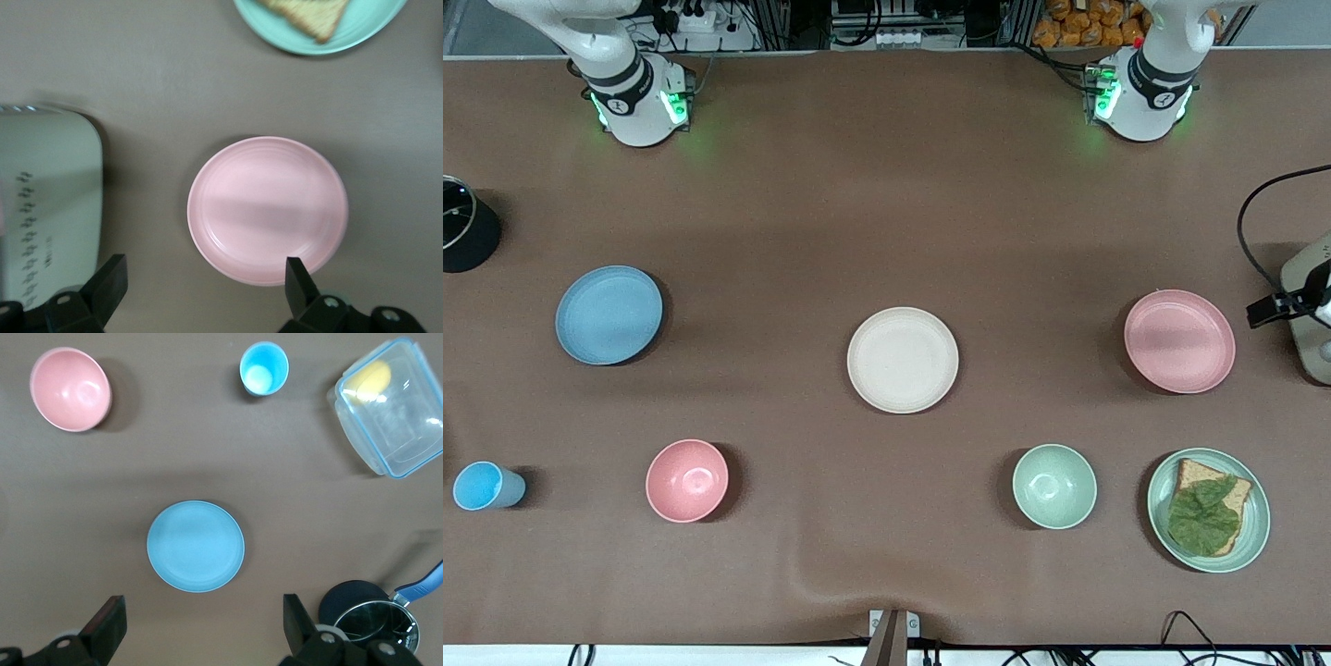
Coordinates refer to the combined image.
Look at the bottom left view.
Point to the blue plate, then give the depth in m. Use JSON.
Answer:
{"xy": [197, 547], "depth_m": 0.568}

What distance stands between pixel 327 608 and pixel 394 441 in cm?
35.1

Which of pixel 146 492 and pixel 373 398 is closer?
pixel 373 398

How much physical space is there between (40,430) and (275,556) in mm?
543

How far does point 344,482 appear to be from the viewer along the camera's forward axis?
1.760 feet

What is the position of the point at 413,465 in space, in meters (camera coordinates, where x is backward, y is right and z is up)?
(-0.456, 0.327, 0.061)

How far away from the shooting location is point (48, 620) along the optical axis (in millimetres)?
612

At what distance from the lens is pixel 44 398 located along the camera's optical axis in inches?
18.91

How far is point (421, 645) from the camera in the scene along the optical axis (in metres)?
0.606

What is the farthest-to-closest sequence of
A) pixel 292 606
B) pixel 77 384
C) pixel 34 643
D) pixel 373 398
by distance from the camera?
pixel 34 643 → pixel 77 384 → pixel 373 398 → pixel 292 606

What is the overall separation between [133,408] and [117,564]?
330 mm

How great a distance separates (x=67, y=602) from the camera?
602 mm

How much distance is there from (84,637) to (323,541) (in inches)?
20.65

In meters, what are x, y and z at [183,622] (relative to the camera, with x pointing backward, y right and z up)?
(-0.607, -0.091, -0.277)

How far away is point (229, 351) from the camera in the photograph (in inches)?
19.38

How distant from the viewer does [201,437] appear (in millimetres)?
524

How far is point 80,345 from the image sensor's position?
0.495m

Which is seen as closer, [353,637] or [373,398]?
[373,398]
